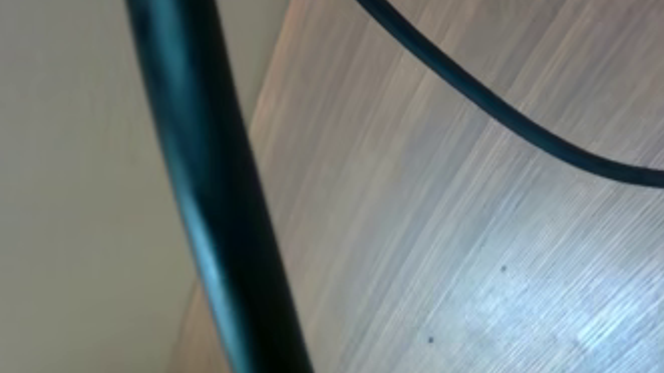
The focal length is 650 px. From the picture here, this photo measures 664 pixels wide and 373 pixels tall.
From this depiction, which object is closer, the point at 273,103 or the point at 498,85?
the point at 498,85

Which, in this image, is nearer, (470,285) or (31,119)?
(470,285)

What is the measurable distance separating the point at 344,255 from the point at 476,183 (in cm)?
16.9

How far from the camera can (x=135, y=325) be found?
0.83 meters

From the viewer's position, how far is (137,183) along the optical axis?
0.65 metres

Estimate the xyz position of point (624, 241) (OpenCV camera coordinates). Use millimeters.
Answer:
(177, 33, 390)

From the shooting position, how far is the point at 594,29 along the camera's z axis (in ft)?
1.27

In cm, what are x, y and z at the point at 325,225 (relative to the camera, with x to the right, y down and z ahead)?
(-0.6, 3.7, 60.7)

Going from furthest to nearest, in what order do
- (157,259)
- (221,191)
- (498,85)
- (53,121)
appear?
(157,259), (53,121), (498,85), (221,191)

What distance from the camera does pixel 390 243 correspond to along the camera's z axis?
1.789 feet

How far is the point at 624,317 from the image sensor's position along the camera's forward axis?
39.6cm

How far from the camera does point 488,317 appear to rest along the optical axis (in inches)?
18.78

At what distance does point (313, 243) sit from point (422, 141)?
0.578ft

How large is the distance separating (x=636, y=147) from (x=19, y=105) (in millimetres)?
444

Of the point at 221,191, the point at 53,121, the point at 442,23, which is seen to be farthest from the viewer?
the point at 53,121

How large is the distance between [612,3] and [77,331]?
26.02 inches

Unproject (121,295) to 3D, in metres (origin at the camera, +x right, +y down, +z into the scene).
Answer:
(-0.251, 0.131, 0.765)

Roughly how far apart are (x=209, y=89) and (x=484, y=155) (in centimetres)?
42.0

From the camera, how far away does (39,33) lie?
0.49 m

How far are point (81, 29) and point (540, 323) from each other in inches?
15.76

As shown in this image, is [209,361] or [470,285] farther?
[209,361]

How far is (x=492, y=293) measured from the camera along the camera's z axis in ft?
1.54

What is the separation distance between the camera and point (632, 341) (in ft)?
1.29
